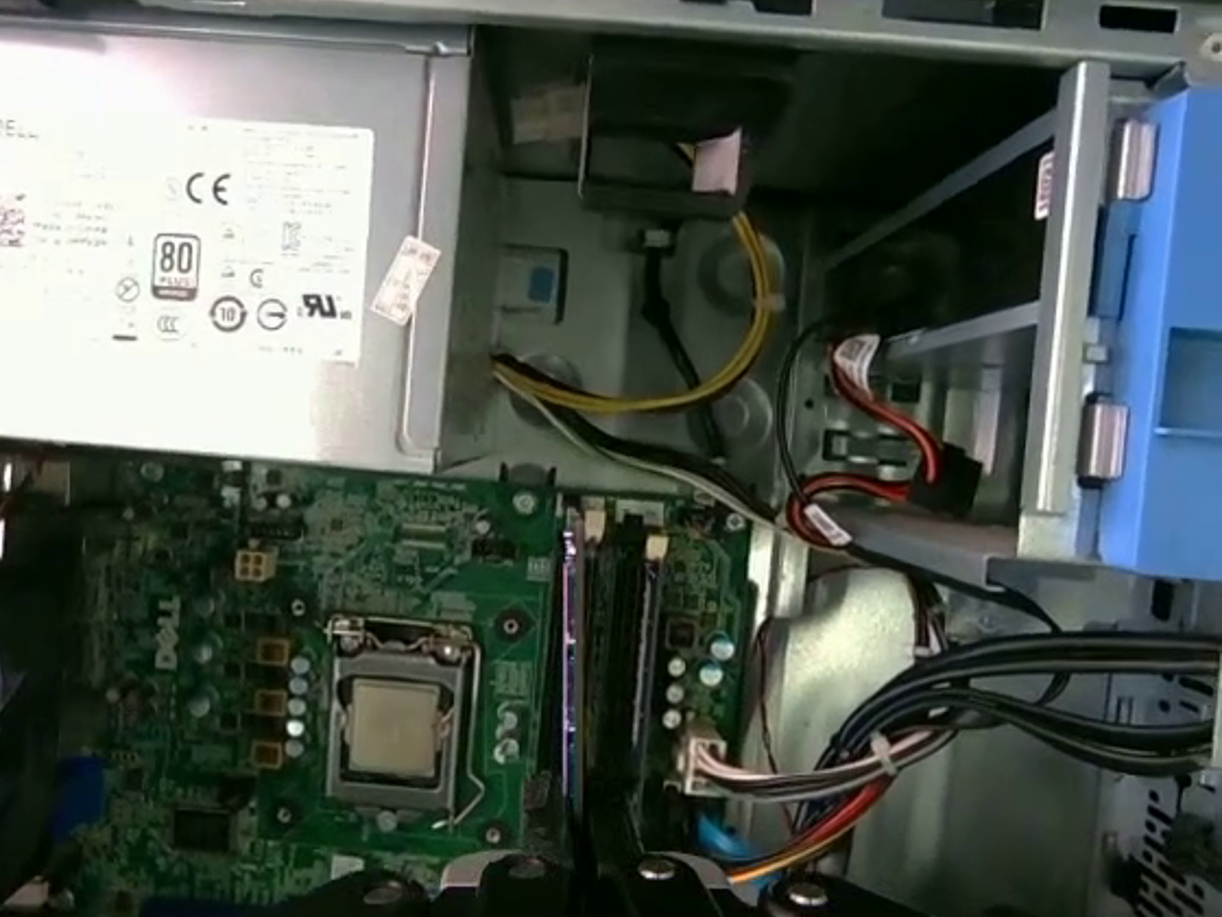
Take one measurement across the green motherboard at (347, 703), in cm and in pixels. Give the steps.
Physical span: about 16.4 cm
Edge pixels: (85, 688), (545, 715)
Span in the image = sqrt((545 - 85)^2 + (715 - 688)^2) = 461 px
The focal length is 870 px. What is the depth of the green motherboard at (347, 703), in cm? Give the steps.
Distance from the camera = focal length * physical span / span in the image = 870 * 16.4 / 461 = 31.0 cm
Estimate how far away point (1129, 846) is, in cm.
31.2
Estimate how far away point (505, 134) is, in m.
0.224
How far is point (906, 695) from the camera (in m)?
0.247
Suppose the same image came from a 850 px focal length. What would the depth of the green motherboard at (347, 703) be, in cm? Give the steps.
Distance from the camera = focal length * physical span / span in the image = 850 * 16.4 / 461 = 30.2 cm
